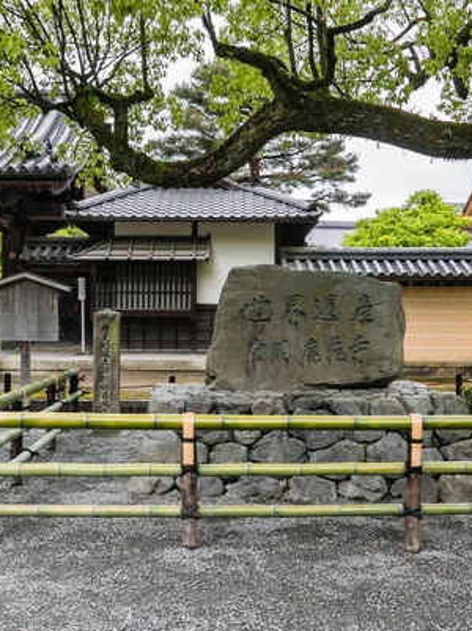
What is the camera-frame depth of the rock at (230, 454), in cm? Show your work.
Edges: (208, 453), (247, 452)
Actual span across the view ≈ 36.6 cm
Apparent span = √((247 - 208)² + (453 - 452)²) = 39 px
Focal length ≈ 520 px
Depth = focal length × actual span / apparent span = 520 × 36.6 / 39 = 488.0 cm
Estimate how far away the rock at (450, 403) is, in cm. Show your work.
Edges: (432, 403), (466, 403)
Actual span across the view ≈ 33.1 cm
Apparent span = 466 - 432 = 34 px
Depth = focal length × actual span / apparent span = 520 × 33.1 / 34 = 506.2 cm
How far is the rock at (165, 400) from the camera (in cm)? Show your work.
Edges: (149, 398), (187, 398)
Actual span across the view ≈ 36.1 cm
Apparent span = 187 - 149 = 38 px
Depth = focal length × actual span / apparent span = 520 × 36.1 / 38 = 494.0 cm
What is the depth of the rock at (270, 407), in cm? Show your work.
Edges: (251, 406), (284, 406)
Actual span across the view ≈ 31.9 cm
Apparent span = 284 - 251 = 33 px
Depth = focal length × actual span / apparent span = 520 × 31.9 / 33 = 502.7 cm
